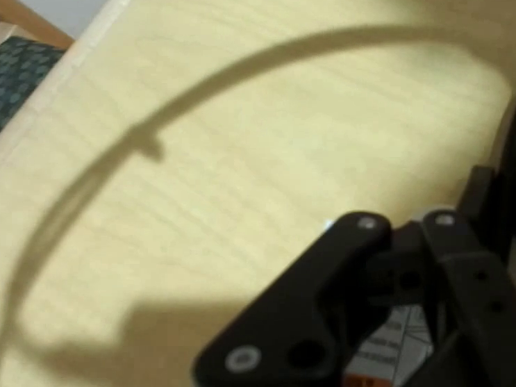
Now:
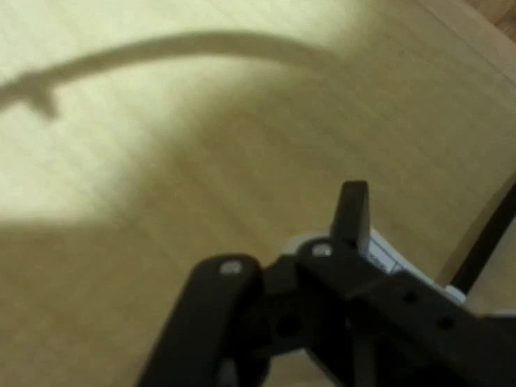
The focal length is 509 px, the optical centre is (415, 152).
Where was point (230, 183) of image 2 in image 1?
hidden
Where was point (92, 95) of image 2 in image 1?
[270, 209]
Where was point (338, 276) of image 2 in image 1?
on the gripper
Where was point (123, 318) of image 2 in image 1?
out of view
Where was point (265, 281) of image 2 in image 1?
on the gripper
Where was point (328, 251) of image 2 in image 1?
on the gripper
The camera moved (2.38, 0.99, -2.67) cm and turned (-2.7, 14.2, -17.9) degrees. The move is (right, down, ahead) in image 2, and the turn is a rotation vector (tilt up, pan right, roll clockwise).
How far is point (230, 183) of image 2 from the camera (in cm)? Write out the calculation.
Same point in image 1: hidden, so can't triangulate
Depth: about 19.3 cm
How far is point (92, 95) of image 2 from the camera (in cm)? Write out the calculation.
Same point in image 1: (270, 209)
Lens distortion: small
Without the rotation = (270, 209) rotated by (2.7, -14.2, 17.9) degrees = (114, 117)
Parallax in x = 114 - 92 = 22 px
Pixels from centre = 114 - 415 = -301 px
Depth = (focal length * move right - pixels from centre * move ahead) / parallax = (509 * 2.38 - (-301) * (-2.67)) / 22 = (1211.42 - 803.67) / 22 = 407.75 / 22 = 18.5 cm
